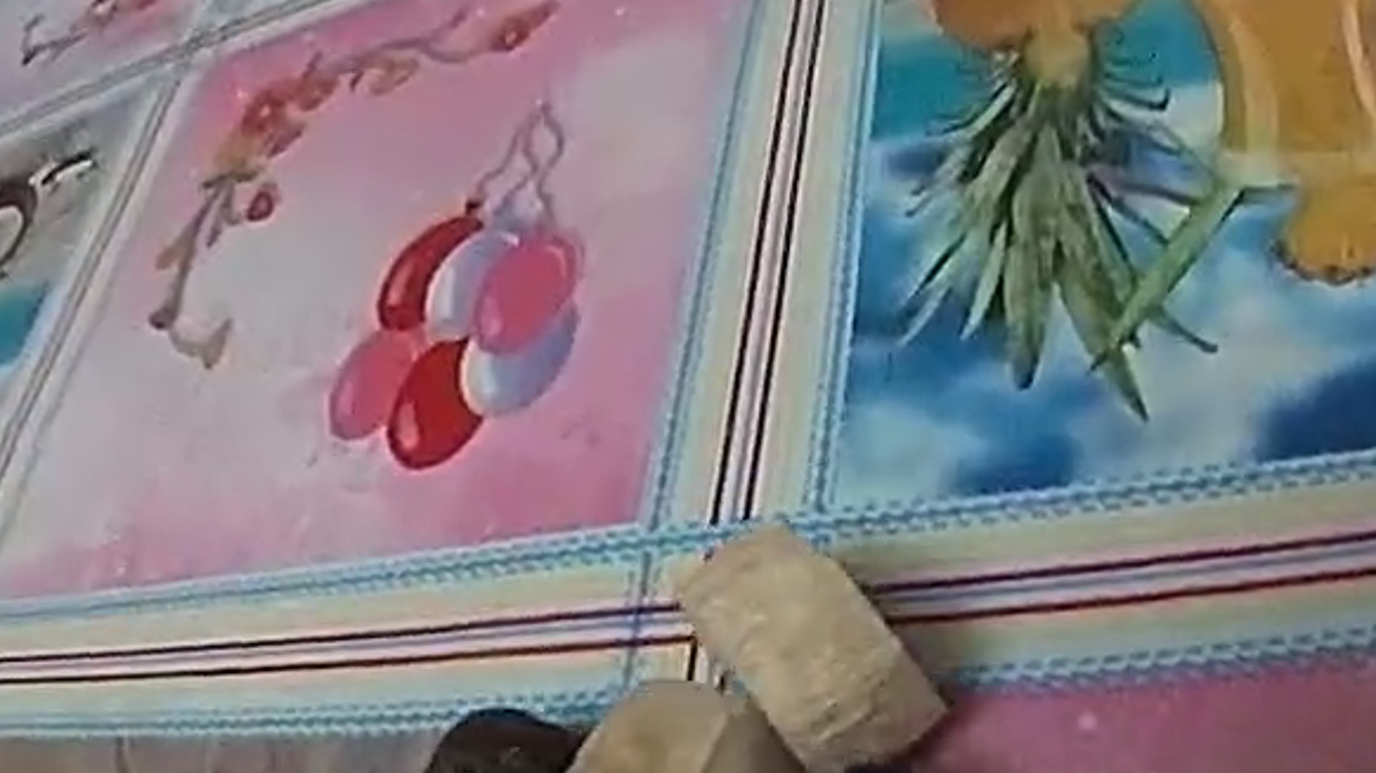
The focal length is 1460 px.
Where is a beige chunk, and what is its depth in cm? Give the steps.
Location: (767, 594)
Endpoints: (725, 545), (895, 757)
Size in pixels = √((895 − 725)² + (757 − 545)²) = 272 px
Physical size ≈ 2.6 cm
Depth = focal length × physical size ÷ size in pixels = 1460 × 2.6 ÷ 272 = 14.0 cm
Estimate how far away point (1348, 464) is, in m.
0.130
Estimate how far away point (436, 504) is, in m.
0.180
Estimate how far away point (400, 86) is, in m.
0.243
